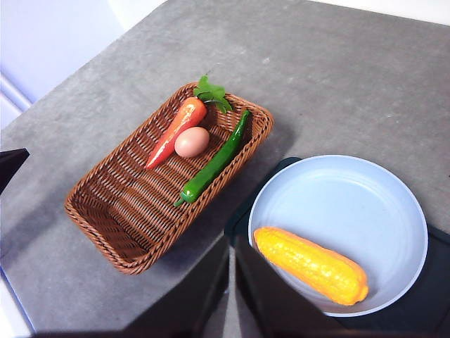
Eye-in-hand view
Sliding the orange-yellow corn straight sideways in the image until it meets the carrot, which direction would it travel: left or right?
left

To shove the brown wicker basket located at (x=106, y=204) toward the middle of the image, which side of it do you press on, left or right?
left

Which half of the photo, left or right, would you crop off to get rid of the orange-yellow corn?
right

If this image were split down the middle into two tiles, which tile would hold the part of the brown wicker basket located at (x=106, y=204), right or left?
left

